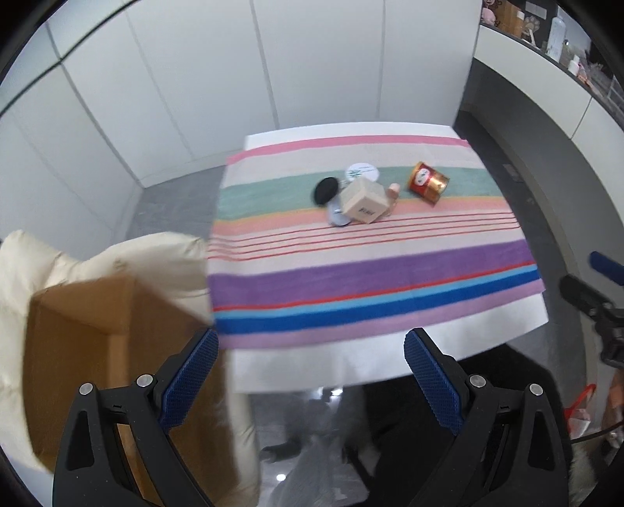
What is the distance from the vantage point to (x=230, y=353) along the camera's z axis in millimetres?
318

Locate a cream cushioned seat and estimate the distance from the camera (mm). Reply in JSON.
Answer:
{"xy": [128, 258], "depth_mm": 312}

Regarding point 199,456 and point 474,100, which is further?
point 474,100

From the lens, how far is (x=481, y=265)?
328 mm

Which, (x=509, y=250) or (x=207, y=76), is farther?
(x=207, y=76)

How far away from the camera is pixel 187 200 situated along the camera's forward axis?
106.4cm

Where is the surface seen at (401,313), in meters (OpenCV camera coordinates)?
(0.126, 0.069, 0.311)

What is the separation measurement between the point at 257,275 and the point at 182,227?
33.06 inches

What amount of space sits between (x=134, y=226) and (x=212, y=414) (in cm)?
121.3

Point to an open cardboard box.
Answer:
(93, 351)

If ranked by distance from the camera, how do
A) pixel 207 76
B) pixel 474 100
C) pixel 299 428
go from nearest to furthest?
1. pixel 299 428
2. pixel 207 76
3. pixel 474 100

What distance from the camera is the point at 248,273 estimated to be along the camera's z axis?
0.354 m

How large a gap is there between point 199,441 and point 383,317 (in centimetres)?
28.7

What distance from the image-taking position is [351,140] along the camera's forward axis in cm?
47.6

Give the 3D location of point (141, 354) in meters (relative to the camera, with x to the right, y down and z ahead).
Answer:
(-0.145, 0.078, 0.158)

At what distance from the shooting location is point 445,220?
37.0 centimetres

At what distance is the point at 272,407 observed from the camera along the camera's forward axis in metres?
0.662

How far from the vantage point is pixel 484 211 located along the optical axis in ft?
1.222

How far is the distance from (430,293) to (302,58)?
36.80 inches
